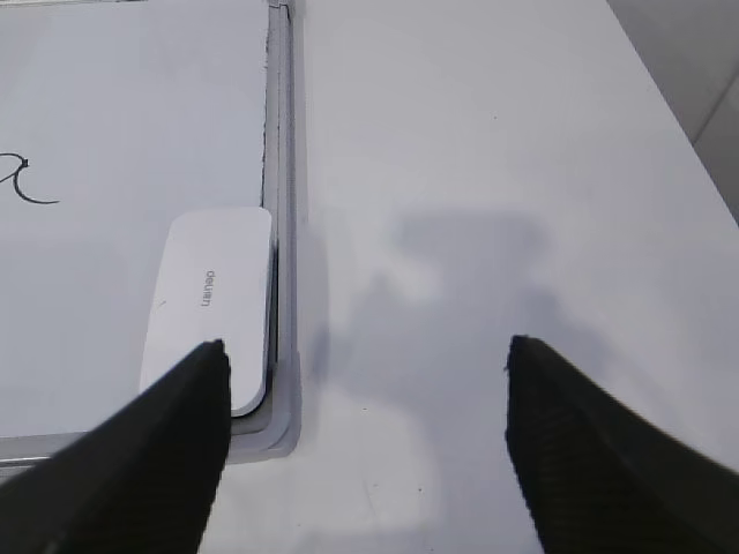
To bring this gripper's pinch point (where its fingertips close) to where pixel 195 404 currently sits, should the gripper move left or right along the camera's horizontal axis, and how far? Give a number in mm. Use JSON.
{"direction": "left", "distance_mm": 29}

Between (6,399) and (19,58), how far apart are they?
32.8cm

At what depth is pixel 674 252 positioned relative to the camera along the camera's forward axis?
1.249 feet

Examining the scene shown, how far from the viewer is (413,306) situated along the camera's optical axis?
0.354m

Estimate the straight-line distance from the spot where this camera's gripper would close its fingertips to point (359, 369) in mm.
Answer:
211

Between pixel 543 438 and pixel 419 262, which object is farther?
pixel 419 262

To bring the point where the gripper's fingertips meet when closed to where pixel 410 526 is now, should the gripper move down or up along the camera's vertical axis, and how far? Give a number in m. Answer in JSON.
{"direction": "down", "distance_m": 0.108}

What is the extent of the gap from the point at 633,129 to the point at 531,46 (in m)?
0.129

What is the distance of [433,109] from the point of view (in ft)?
1.532

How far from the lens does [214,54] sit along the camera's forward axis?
0.499 metres

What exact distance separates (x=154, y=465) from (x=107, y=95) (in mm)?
456

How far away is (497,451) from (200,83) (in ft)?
1.205

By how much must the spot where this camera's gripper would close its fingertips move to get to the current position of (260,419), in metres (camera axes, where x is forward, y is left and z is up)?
(0.173, 0.057, -0.059)

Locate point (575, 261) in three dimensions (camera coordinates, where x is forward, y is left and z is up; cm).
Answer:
(37.6, -13.4, -0.4)

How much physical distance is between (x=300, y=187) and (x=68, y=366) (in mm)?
187

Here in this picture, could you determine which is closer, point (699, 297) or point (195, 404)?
point (195, 404)

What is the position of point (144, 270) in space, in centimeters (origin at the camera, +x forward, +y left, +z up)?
(36.2, 14.5, -0.9)

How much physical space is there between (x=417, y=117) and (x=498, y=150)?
72mm

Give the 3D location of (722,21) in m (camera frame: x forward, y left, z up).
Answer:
(0.784, -0.481, 0.323)

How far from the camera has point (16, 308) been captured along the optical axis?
346 millimetres

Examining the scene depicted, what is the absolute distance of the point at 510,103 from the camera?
1.548 feet

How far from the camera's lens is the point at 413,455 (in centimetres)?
30.0

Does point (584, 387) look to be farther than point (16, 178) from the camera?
No

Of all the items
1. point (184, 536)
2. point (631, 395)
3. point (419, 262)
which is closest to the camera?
point (184, 536)

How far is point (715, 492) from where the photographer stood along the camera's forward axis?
68mm

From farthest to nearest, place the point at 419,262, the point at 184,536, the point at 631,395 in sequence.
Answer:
the point at 419,262 > the point at 631,395 > the point at 184,536

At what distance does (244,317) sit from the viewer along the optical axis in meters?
0.295
